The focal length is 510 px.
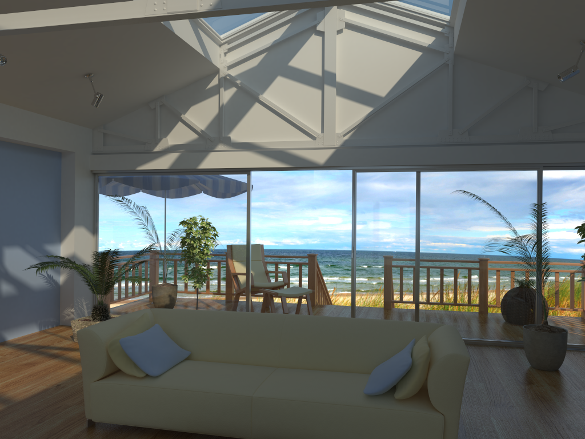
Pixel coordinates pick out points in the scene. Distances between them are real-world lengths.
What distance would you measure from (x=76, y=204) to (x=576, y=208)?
232 inches

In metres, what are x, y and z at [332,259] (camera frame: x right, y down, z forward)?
(1.00, 1.00, 12.64)

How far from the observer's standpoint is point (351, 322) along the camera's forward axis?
11.9ft

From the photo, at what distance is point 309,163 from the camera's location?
6022 mm

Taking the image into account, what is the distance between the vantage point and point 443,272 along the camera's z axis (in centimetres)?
574

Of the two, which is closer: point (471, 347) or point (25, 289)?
point (471, 347)

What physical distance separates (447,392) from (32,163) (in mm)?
5313

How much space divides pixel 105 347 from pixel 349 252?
9.68 metres

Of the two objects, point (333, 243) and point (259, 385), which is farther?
point (333, 243)

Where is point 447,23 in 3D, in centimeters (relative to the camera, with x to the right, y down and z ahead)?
(173, -219, 568)

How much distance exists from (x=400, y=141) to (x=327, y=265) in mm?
7137

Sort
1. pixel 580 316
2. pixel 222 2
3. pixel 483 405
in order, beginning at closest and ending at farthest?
pixel 222 2
pixel 483 405
pixel 580 316

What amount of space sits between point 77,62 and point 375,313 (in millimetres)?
4176

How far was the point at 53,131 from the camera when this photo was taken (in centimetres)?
604

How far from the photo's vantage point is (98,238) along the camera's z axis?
6.81 m

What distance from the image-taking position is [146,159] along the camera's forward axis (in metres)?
6.52

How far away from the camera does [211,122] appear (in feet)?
21.1

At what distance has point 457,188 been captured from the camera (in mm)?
5704

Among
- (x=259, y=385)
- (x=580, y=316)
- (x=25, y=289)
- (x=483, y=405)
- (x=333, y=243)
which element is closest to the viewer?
(x=259, y=385)

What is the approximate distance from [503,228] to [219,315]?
343cm

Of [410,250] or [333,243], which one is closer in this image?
[410,250]

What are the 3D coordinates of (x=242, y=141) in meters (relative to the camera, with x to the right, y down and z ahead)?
(-0.62, -0.97, 6.33)

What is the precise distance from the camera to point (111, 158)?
664cm
